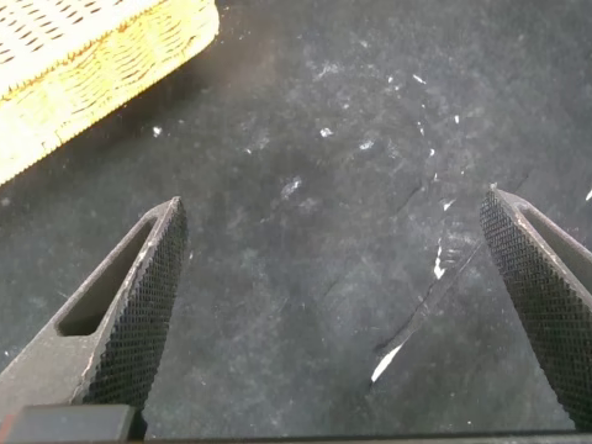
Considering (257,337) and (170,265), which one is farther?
(257,337)

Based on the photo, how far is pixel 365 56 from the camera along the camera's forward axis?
0.286m

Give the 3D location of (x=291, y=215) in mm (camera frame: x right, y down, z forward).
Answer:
(-3, -4, 250)

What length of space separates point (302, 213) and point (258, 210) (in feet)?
0.092

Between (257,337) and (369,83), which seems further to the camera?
(369,83)

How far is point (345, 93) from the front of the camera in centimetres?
27.6

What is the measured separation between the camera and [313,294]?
0.241 metres

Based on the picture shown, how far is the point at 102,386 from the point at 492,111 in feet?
1.021

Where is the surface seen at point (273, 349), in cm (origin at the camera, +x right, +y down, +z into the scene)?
(-1.3, 7.3, 23.0)

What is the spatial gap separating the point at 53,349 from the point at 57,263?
17.1 centimetres

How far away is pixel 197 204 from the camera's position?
0.790 ft

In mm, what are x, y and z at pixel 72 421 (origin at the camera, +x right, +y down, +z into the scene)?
(-33, 30, 60)

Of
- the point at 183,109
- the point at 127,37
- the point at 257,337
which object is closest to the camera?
the point at 127,37

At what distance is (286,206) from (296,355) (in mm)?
90

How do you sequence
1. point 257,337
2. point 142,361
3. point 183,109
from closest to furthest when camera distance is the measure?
point 142,361 → point 257,337 → point 183,109

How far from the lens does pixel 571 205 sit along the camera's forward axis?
29.2 cm

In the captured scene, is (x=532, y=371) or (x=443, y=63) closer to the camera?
(x=532, y=371)

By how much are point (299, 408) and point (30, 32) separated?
271mm

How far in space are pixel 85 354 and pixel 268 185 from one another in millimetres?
187

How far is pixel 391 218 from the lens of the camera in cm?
26.2

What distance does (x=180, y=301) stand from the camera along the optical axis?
226mm

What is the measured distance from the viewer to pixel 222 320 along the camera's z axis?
22.8cm

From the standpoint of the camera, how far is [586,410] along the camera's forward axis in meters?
0.077
